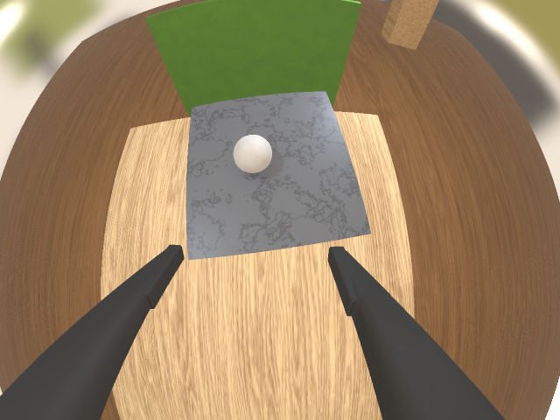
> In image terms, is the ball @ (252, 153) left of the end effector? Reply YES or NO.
YES
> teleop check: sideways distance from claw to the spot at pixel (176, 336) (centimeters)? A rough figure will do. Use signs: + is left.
18
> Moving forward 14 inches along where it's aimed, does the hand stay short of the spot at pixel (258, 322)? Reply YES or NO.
NO
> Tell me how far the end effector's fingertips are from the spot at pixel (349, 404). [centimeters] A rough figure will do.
44
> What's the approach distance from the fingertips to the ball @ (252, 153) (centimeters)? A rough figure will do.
30
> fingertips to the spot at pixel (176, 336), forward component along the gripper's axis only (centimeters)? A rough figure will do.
15
